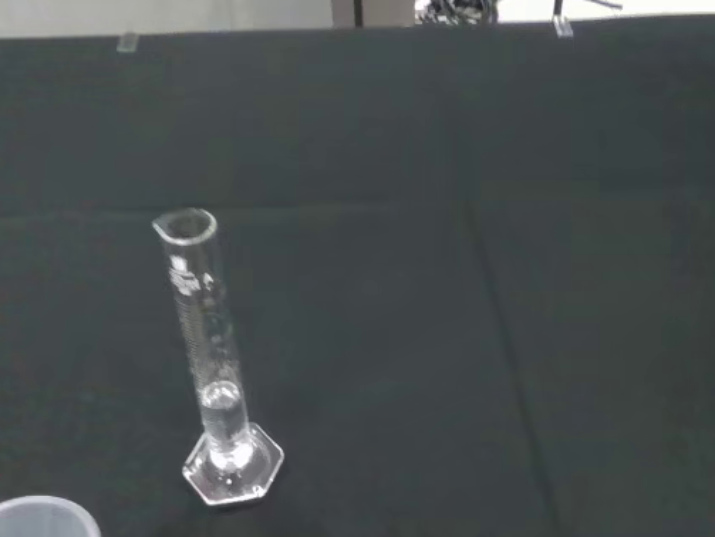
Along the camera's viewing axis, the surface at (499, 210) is 75 centimetres out.
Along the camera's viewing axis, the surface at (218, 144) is 83 centimetres out.
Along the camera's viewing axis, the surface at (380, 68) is 94 centimetres out.
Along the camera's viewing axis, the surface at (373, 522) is 52 centimetres out.
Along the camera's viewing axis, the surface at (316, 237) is 72 centimetres out.
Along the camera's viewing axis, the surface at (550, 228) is 73 centimetres out.
